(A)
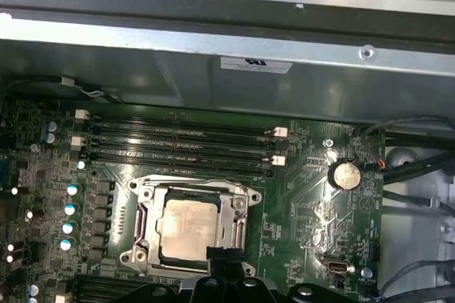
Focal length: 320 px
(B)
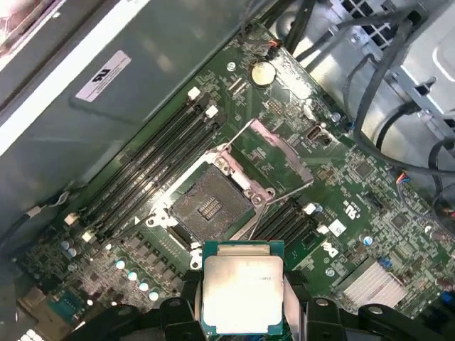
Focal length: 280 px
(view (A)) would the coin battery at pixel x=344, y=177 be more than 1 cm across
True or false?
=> True
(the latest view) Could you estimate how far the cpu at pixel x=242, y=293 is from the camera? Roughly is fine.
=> It's roughly 15 cm from the lens.
